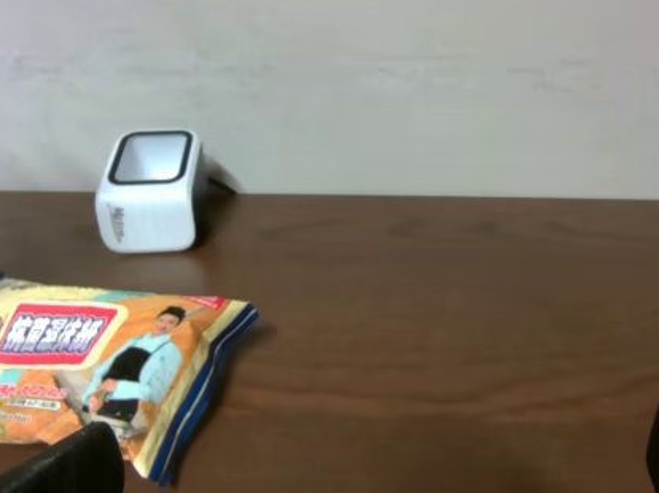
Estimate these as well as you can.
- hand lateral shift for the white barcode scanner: left by 0.204 meters
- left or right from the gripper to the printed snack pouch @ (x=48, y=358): left
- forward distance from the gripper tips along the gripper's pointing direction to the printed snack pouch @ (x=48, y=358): 0.187 meters
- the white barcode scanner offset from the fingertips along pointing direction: 0.387 meters
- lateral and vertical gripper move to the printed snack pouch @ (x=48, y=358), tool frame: left by 0.197 meters, then down by 0.103 meters
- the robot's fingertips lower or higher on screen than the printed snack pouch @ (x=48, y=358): lower
